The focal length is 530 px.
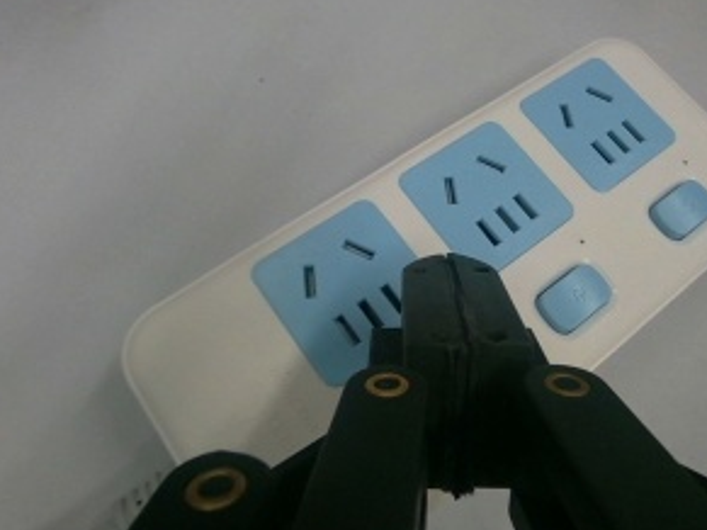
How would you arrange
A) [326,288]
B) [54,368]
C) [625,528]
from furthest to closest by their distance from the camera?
1. [54,368]
2. [326,288]
3. [625,528]

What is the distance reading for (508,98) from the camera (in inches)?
5.63

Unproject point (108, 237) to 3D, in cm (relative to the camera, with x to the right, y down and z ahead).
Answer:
(-7.1, -0.8, 15.9)

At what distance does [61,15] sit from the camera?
18.6 cm

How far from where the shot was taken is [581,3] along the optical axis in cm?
19.6

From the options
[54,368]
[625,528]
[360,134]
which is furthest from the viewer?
[360,134]

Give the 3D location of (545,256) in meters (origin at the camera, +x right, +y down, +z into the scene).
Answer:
(0.047, -0.002, 0.127)

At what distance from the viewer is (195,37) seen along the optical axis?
7.25 inches

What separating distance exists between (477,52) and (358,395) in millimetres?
157

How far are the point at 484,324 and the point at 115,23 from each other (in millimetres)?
172

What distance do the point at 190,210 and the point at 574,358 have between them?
115mm

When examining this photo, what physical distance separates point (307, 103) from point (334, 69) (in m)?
0.017

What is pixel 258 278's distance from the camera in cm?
12.4

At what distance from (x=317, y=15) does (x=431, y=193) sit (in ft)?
0.317

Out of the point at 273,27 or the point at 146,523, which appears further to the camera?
the point at 273,27

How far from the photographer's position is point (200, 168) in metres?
0.167

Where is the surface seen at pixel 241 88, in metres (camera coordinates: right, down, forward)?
(-0.036, -0.058, 0.177)

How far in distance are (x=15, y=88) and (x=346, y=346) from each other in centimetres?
14.0

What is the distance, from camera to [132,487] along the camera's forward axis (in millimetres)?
136

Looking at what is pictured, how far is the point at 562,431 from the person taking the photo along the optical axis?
0.190ft

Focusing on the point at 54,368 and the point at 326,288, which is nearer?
the point at 326,288

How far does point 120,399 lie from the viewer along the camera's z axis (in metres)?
0.143

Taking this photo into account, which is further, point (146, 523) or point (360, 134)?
point (360, 134)
